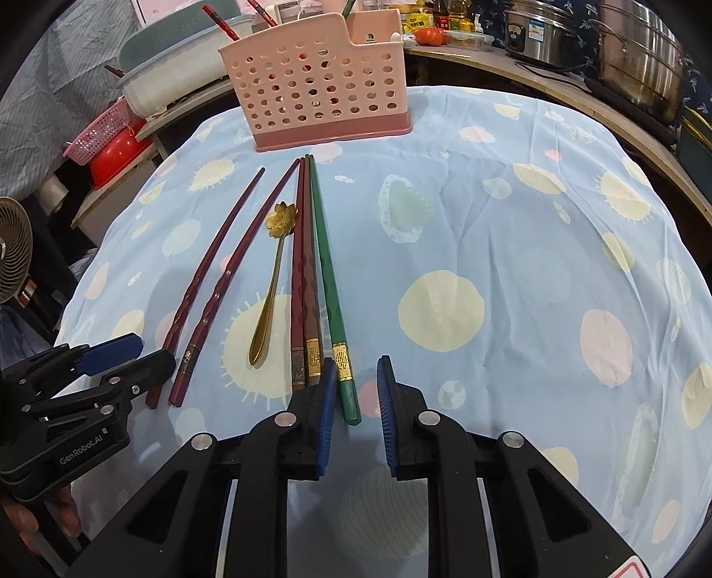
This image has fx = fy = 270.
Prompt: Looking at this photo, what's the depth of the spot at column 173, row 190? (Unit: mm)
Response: 267

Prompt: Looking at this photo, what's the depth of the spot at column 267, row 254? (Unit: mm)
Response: 182

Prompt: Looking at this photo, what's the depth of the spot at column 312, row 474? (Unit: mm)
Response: 64

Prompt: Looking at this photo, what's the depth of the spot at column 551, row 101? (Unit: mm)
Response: 352

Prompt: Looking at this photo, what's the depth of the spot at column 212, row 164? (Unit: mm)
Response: 281

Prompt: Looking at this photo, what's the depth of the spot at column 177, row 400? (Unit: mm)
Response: 129

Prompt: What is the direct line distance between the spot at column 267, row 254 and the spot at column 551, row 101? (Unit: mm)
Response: 624

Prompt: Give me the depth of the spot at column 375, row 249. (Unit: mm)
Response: 170

